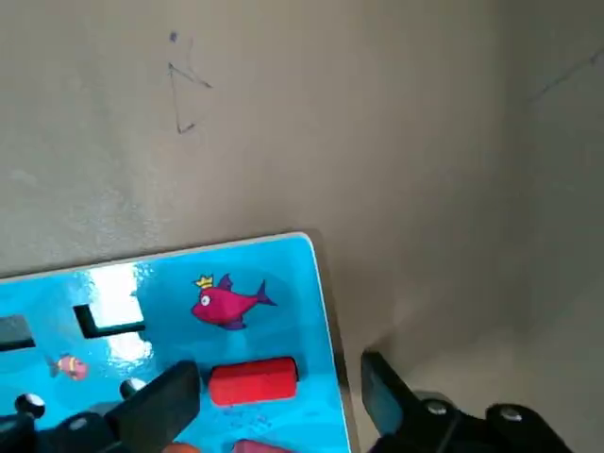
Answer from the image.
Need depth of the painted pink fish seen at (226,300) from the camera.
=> About 13.7 cm.
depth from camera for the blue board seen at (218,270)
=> The camera is 13.4 cm from the blue board seen at (218,270).
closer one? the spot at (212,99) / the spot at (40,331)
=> The closer one is the spot at (212,99).
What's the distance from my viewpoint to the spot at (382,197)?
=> Estimated at 12.9 cm.
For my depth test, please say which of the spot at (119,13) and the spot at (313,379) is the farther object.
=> I think the spot at (313,379).
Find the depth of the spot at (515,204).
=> 12.8 cm from the camera.
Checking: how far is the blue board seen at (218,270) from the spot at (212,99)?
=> Around 6.0 cm.
